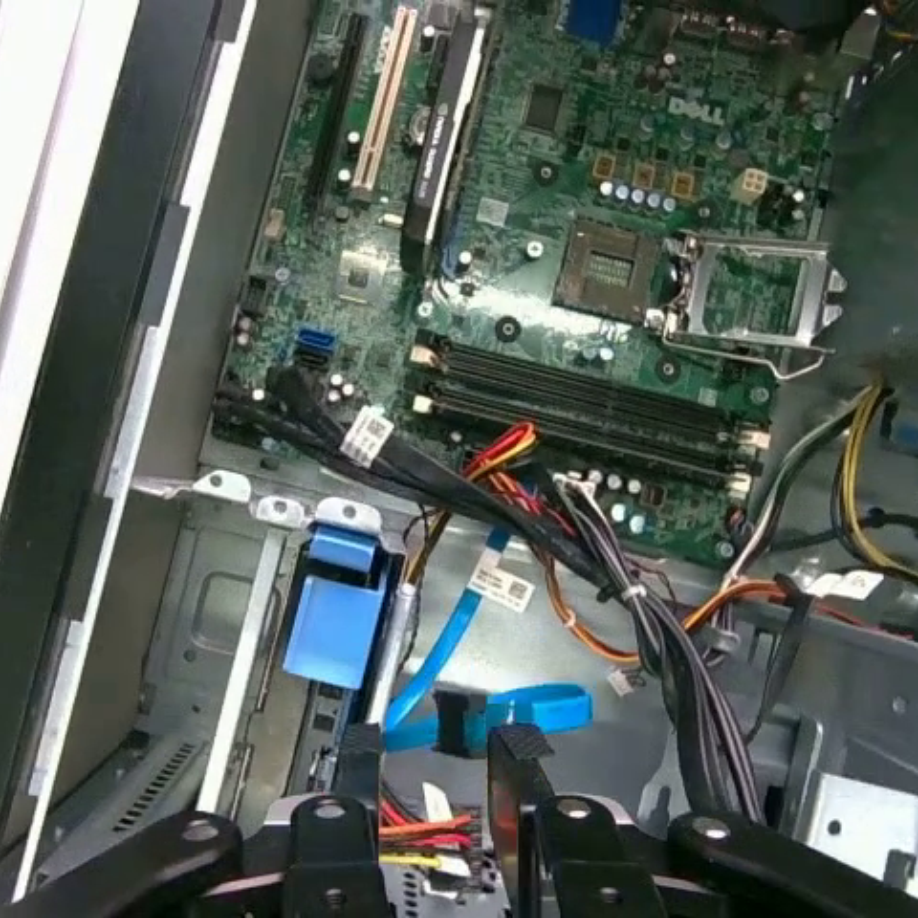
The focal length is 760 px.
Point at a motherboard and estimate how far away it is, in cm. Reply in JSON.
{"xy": [544, 211], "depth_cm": 34.7}
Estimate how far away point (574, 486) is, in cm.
31.3
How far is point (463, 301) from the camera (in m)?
0.34
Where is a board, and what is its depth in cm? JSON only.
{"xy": [578, 132], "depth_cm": 33.9}
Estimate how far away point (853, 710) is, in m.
0.24
